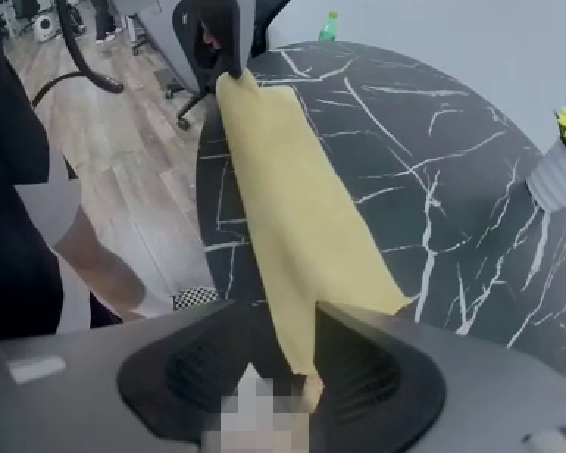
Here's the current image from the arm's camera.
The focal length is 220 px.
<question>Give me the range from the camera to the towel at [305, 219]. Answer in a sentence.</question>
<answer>Relative to the camera, the towel at [305, 219] sits at a depth of 0.163 m.</answer>
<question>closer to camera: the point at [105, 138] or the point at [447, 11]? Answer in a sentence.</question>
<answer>Between the point at [105, 138] and the point at [447, 11], the lens is nearest to the point at [447, 11].</answer>
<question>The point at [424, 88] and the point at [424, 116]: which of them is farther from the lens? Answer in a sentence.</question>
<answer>Looking at the point at [424, 88] and the point at [424, 116], the one further back is the point at [424, 88].</answer>
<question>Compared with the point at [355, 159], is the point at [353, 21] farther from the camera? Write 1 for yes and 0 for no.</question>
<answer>1</answer>
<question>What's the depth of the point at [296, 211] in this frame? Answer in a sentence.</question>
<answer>The point at [296, 211] is at a depth of 0.164 m.</answer>
